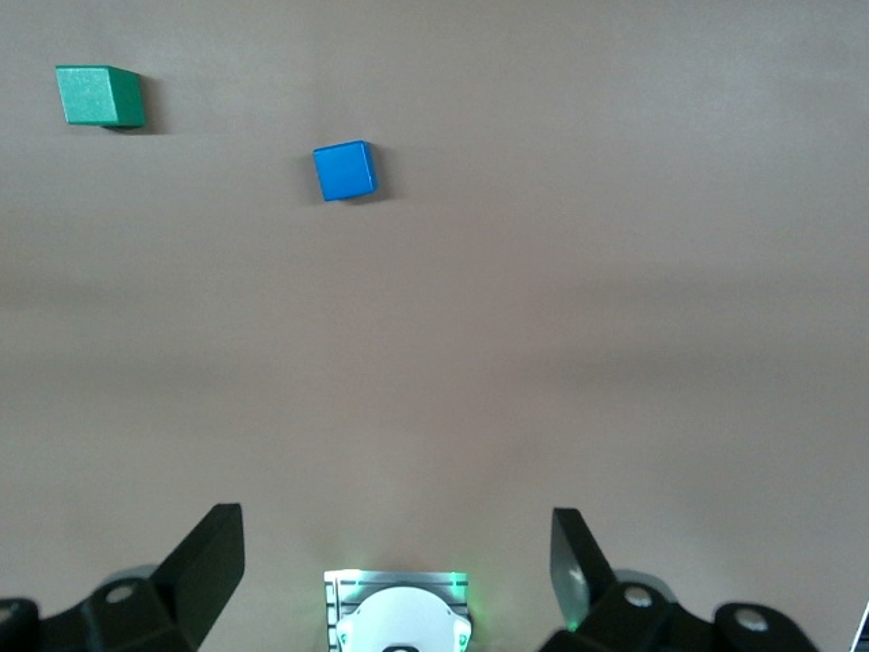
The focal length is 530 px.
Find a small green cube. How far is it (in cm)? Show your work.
Location: (101, 95)
Edge pixels: (100, 65), (100, 125)
Size in pixels = 125 - 65 = 60 px
True size ≈ 5.1 cm
Depth = focal length * true size / size in pixels = 530 * 5.1 / 60 = 45.0 cm
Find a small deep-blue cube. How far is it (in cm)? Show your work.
Location: (345, 166)
Edge pixels: (319, 176), (373, 165)
Size in pixels = sqrt((373 - 319)^2 + (176 - 165)^2) = 55 px
True size ≈ 5.4 cm
Depth = focal length * true size / size in pixels = 530 * 5.4 / 55 = 52.0 cm
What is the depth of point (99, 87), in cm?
47.1
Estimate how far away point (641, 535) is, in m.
0.694
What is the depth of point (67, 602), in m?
0.717
